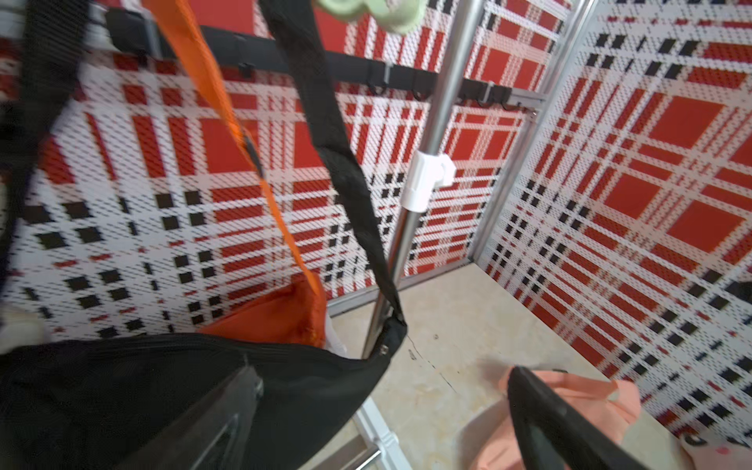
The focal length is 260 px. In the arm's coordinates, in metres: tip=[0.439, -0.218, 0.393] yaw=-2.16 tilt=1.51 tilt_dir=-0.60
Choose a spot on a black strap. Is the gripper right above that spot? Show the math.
Black strap: pixel (66, 26)
Going straight down, the gripper lands: below the image
Offset right in the image ≈ -0.262 m
Offset up in the image ≈ 0.201 m
Image right, in the arm's axes = (cos(yaw), sin(yaw)) = (cos(-2.16), sin(-2.16)) = (-0.556, -0.831)
Image up, in the arm's axes = (-sin(yaw), cos(yaw)) = (0.831, -0.556)
Move = offset right × image right + offset up × image up = -0.262 × (-0.556, -0.831) + 0.201 × (0.831, -0.556) = (0.313, 0.106) m
Target = tip + move = (0.439, -0.218) + (0.313, 0.106) = (0.752, -0.112) m
Distance to move = √(0.313² + 0.106²) = 0.330 m
Lined up (within 0.02 m)? 0.330 ≥ 0.02, so no
